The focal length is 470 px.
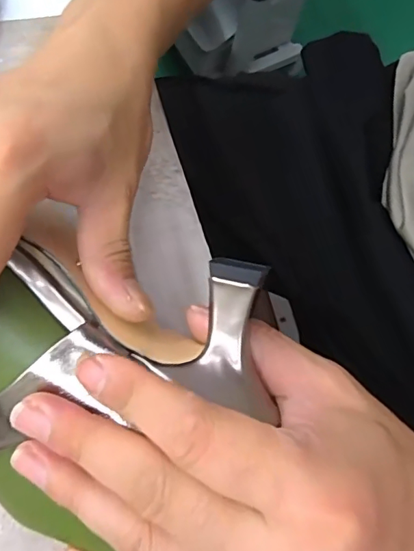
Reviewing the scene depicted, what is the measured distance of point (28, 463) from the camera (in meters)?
0.187

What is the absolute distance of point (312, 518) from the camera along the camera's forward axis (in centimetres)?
16.1

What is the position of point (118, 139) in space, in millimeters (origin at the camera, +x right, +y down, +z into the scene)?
(-38, -58, 186)

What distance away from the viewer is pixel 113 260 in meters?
0.197

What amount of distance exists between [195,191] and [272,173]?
88mm

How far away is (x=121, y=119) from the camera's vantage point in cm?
18.6

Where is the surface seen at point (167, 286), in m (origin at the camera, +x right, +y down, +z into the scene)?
(-0.024, 0.002, 0.267)

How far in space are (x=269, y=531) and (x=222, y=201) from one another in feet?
1.308

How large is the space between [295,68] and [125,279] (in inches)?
41.90

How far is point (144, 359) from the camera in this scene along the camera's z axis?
0.192 metres

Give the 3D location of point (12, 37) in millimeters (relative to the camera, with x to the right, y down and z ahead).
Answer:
(-135, -166, 281)

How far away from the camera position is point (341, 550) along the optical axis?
0.160 m

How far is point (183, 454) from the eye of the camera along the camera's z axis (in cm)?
16.6

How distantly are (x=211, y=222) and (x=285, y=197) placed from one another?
84mm

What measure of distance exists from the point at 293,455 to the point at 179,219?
0.146 m

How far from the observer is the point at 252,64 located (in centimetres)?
103.7

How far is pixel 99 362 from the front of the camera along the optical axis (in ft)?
0.587
